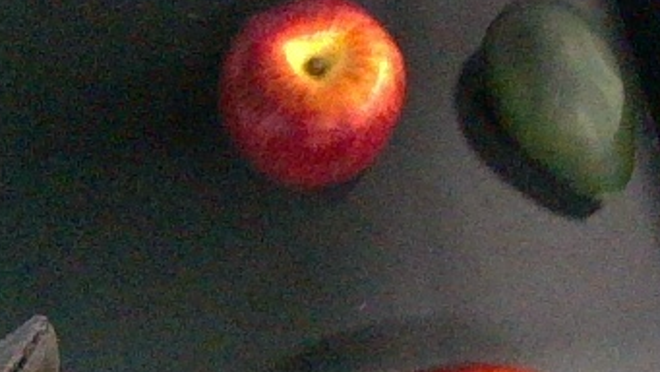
Which side of the apple at column 310, row 88, right or left in the camera view, faces away from the dark green fruit at column 560, row 97?
Answer: left
After rotating the image 180 degrees, is the apple at column 310, row 88 on the right or left of the dark green fruit at column 560, row 97?
Answer: right
